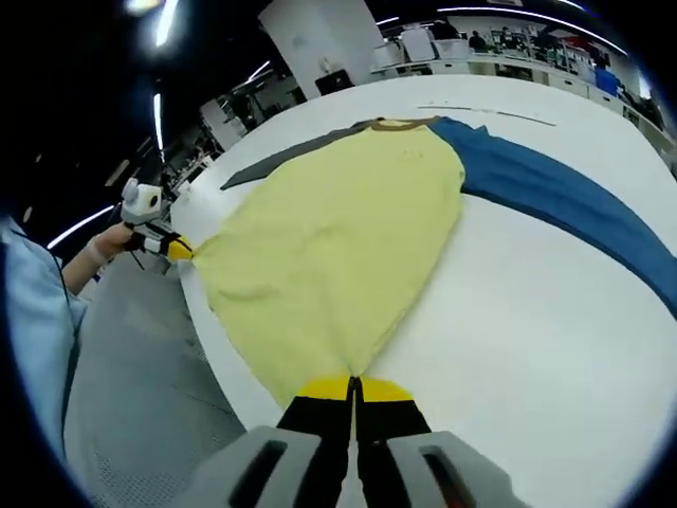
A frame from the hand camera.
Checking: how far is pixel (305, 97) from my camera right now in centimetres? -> About 252.1 centimetres from the camera.
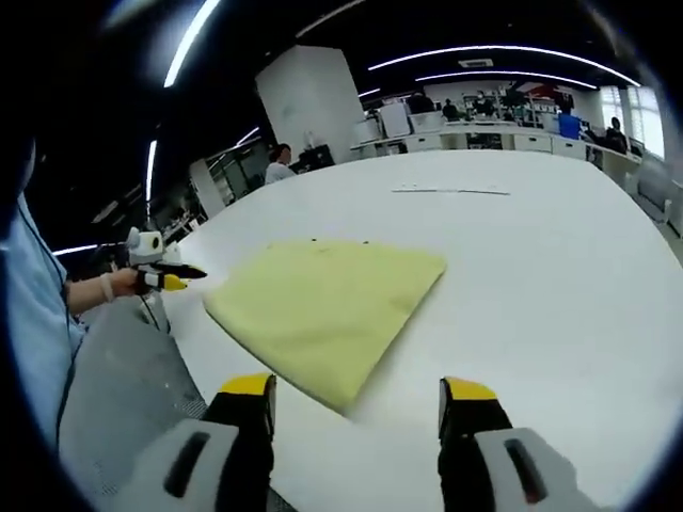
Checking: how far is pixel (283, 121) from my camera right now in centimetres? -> About 258.8 centimetres from the camera.
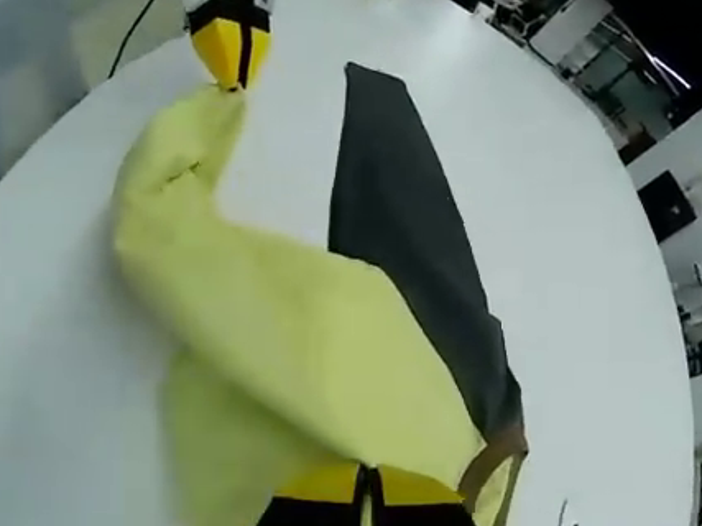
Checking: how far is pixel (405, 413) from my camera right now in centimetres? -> About 19.5 centimetres from the camera.
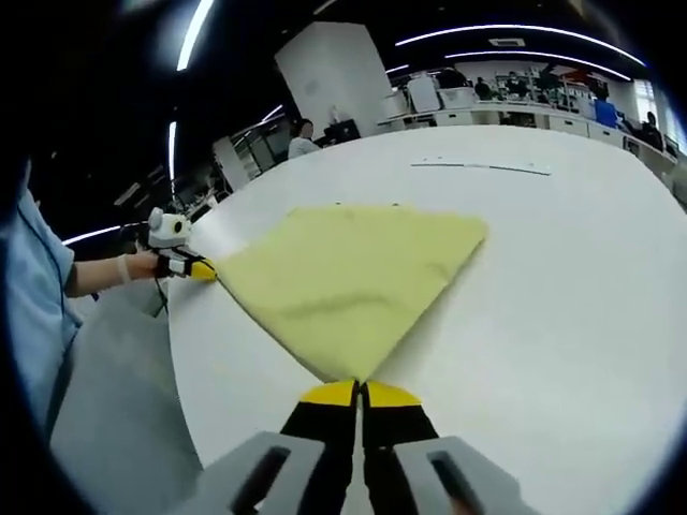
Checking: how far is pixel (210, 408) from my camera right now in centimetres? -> About 15.6 centimetres from the camera.
